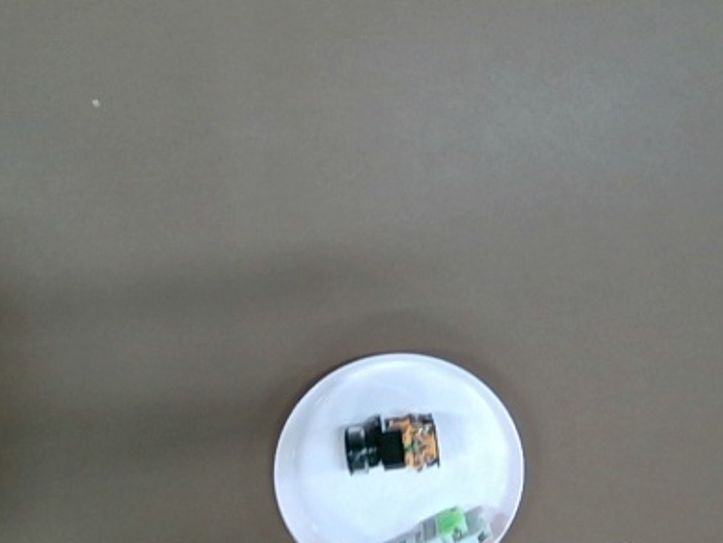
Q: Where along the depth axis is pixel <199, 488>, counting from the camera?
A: 55.3 cm.
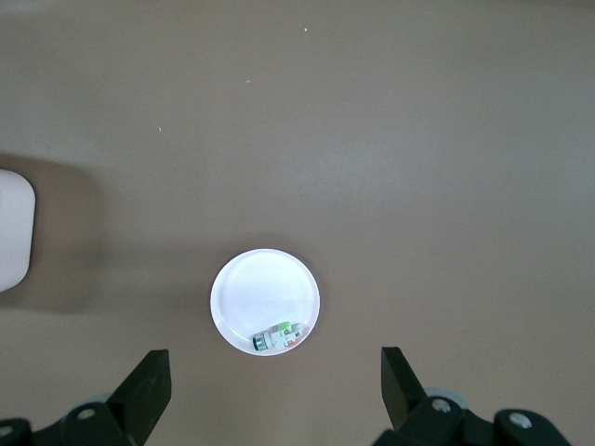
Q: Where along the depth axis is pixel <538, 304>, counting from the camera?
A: 64.4 cm.
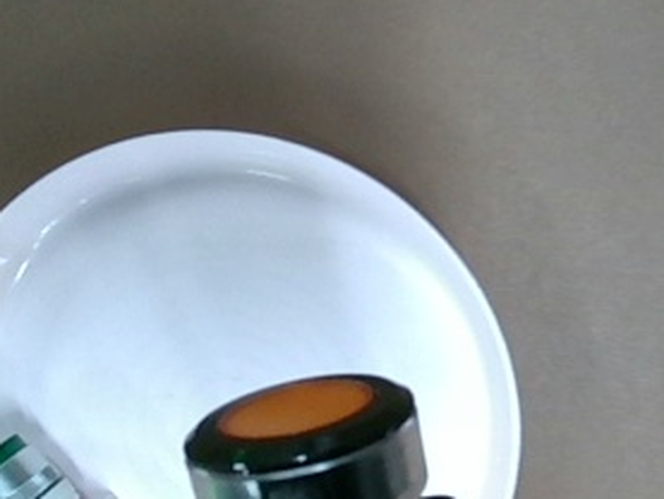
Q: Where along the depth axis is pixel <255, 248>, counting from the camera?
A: 29.5 cm.
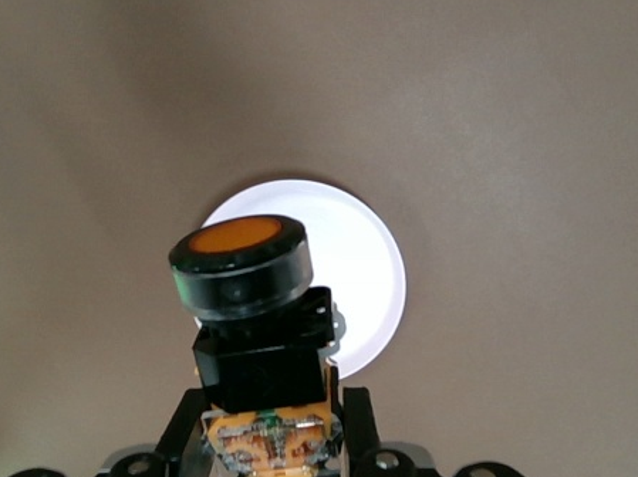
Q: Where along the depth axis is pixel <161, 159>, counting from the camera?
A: 46.3 cm.
